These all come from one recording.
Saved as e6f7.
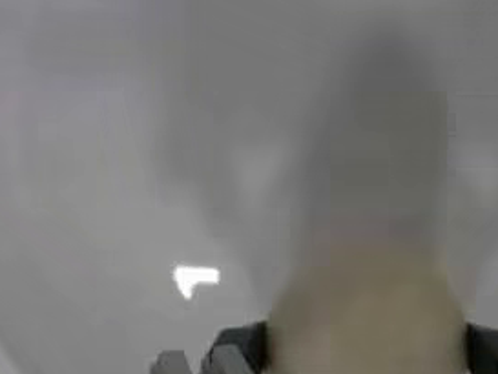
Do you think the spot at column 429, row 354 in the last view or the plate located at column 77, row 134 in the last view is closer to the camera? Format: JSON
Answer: {"value": "spot at column 429, row 354 in the last view"}
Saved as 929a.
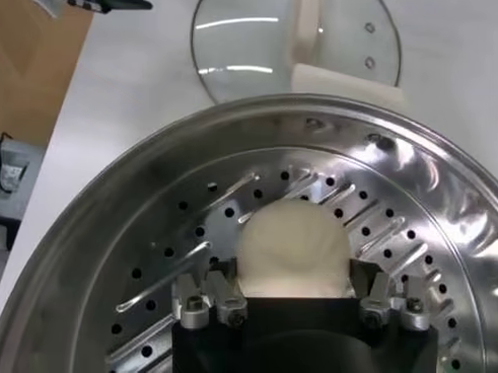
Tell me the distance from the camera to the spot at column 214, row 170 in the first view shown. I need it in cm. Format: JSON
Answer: {"value_cm": 26.1}
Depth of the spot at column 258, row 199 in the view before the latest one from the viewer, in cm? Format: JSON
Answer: {"value_cm": 26.0}
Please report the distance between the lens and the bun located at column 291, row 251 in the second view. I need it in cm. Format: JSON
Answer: {"value_cm": 22.1}
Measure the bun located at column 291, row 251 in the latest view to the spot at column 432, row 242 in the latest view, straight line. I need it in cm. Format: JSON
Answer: {"value_cm": 11.2}
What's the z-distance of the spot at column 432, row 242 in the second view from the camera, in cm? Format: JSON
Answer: {"value_cm": 23.9}
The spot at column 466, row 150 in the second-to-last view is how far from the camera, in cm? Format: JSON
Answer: {"value_cm": 24.9}
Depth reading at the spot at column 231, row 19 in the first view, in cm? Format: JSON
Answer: {"value_cm": 25.4}
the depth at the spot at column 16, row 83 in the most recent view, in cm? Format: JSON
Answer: {"value_cm": 123.4}
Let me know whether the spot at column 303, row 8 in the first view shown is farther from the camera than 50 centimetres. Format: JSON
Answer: {"value": false}
